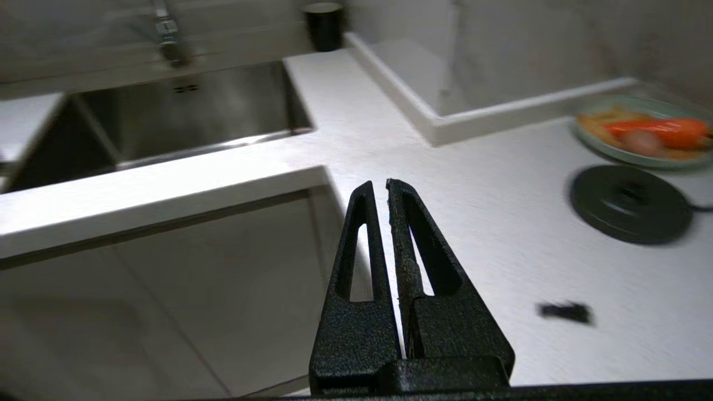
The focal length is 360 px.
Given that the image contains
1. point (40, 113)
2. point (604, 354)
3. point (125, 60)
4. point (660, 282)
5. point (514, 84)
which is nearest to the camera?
point (604, 354)

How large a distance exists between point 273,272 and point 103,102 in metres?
0.599

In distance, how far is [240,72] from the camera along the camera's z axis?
903 millimetres

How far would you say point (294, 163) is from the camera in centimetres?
57.1

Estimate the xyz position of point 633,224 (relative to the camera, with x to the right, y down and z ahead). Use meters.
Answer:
(0.331, 0.026, 0.423)

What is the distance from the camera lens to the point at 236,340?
0.830 m

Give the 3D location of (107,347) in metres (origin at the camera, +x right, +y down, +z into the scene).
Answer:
(-0.506, 0.294, 0.721)

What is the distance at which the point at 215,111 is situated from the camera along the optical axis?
0.947 meters

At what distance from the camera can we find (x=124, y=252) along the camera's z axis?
578mm

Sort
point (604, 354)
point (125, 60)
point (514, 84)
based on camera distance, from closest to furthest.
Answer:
point (604, 354)
point (514, 84)
point (125, 60)

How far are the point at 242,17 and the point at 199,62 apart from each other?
6.29 inches

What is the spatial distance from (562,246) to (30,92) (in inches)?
43.84

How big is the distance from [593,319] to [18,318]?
2.806 ft

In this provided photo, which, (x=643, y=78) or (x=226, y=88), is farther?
(x=226, y=88)

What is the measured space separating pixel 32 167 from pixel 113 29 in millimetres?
426

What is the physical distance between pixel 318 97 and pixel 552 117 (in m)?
0.438

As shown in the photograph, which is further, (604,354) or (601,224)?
(601,224)

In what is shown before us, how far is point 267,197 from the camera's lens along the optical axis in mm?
586

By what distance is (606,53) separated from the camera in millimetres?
573

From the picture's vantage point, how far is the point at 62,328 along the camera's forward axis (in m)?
0.650

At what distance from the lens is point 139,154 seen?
957 mm

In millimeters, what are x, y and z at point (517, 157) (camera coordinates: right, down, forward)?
(249, -69, 552)
